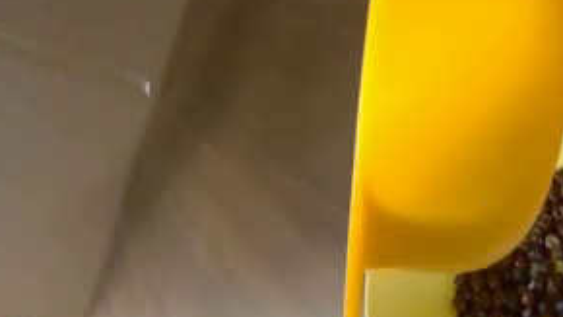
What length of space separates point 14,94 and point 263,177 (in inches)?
19.28

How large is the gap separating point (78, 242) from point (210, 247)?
424 mm

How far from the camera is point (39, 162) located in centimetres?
93.8

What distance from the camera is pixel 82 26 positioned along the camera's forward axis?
2.969 feet

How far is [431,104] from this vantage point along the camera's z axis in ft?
0.302

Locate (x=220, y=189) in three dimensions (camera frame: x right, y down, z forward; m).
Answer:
(-0.059, 0.032, 0.648)

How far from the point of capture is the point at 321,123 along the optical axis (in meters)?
0.498

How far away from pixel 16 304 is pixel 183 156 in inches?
16.14

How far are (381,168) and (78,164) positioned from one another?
0.916 m

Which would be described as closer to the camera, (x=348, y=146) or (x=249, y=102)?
(x=348, y=146)

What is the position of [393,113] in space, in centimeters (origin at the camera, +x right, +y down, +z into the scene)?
(1.7, -0.7, 9.2)

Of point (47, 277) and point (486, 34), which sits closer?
point (486, 34)

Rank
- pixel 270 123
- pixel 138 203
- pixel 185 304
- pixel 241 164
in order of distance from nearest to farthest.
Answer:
pixel 270 123, pixel 241 164, pixel 185 304, pixel 138 203

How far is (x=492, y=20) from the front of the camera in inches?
3.67

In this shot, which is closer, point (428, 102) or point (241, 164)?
point (428, 102)

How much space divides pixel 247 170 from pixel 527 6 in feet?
1.681

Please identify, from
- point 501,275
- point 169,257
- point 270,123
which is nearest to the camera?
point 501,275

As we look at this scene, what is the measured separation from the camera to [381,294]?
9.85 inches

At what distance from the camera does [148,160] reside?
90.6 centimetres

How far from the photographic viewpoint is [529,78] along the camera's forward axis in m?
0.093

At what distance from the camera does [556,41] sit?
0.311 feet

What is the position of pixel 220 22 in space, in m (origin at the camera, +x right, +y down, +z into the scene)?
(-0.070, -0.162, 0.775)

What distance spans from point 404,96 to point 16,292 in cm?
100.1
